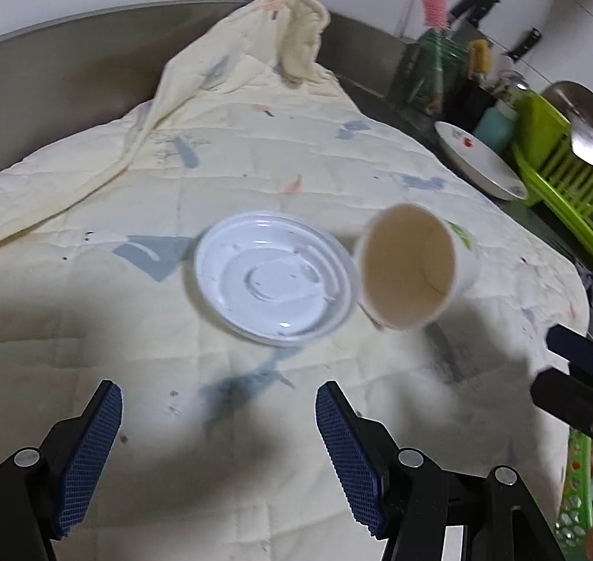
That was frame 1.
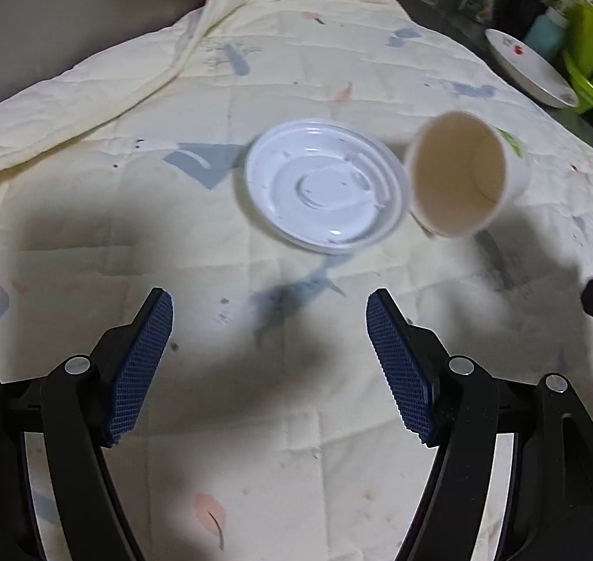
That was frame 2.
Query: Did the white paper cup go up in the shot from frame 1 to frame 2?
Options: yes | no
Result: yes
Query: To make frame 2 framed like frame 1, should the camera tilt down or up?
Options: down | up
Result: up
